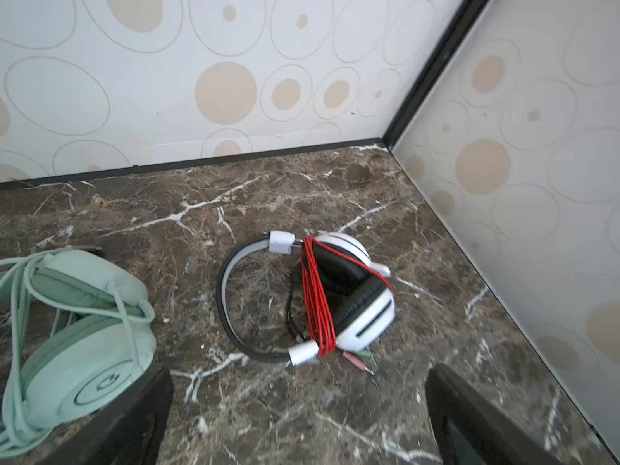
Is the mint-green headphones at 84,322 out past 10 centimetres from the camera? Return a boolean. true
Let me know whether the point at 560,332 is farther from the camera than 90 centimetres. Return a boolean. false
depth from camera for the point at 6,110 31.2 centimetres
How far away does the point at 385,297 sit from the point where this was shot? 31.7 centimetres
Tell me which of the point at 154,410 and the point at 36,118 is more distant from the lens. the point at 36,118
